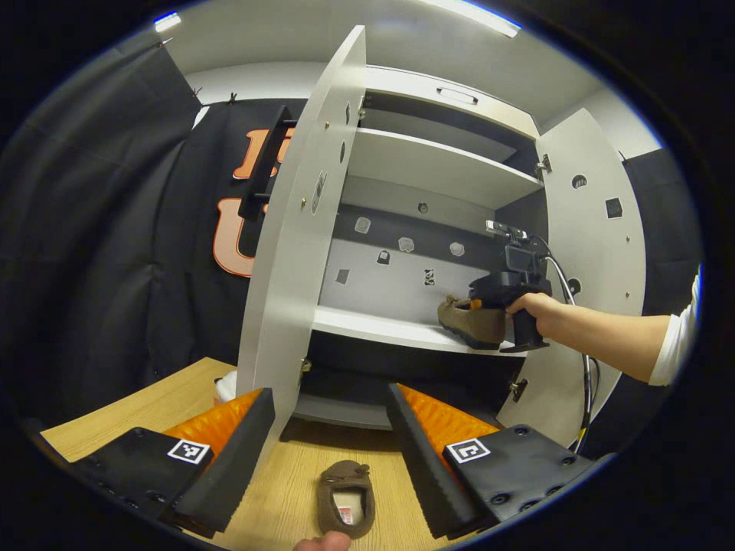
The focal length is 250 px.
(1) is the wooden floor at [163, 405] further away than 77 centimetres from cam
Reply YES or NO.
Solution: NO
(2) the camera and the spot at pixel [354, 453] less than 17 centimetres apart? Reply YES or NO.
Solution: NO
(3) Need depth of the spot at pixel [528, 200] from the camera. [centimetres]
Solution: From where the picture was taken, the spot at pixel [528, 200] is about 53.9 centimetres away.
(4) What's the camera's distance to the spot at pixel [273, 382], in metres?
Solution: The estimated depth of the spot at pixel [273, 382] from the camera is 0.205 metres.
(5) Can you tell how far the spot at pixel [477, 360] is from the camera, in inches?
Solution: From where the picture was taken, the spot at pixel [477, 360] is about 25.7 inches away.
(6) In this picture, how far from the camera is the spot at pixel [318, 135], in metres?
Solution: From where the picture was taken, the spot at pixel [318, 135] is about 0.190 metres away.
